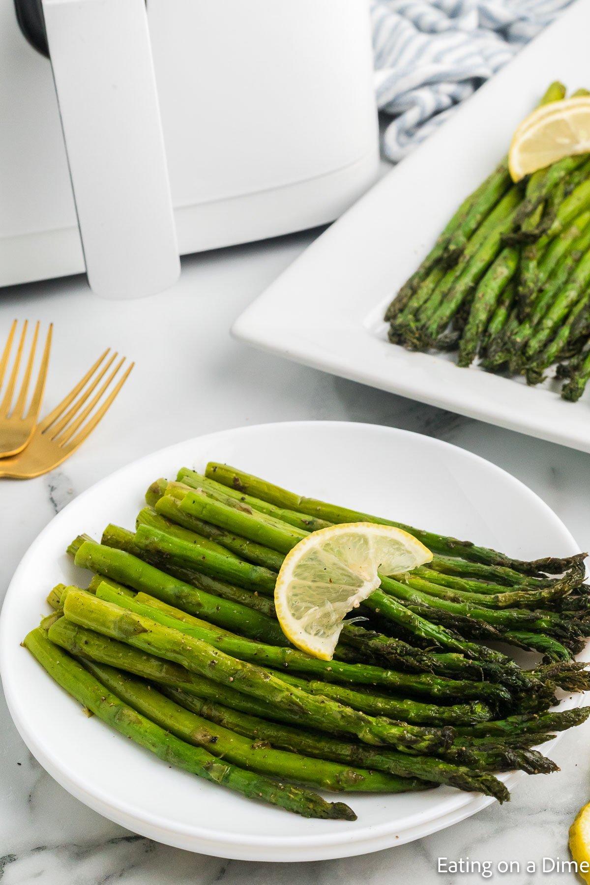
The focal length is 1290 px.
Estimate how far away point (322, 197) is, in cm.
65.1
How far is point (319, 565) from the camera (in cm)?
42.4
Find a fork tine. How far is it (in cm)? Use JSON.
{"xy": [41, 377], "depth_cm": 55.3}
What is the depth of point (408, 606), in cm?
42.5
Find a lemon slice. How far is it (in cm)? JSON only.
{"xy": [338, 579], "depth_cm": 42.1}
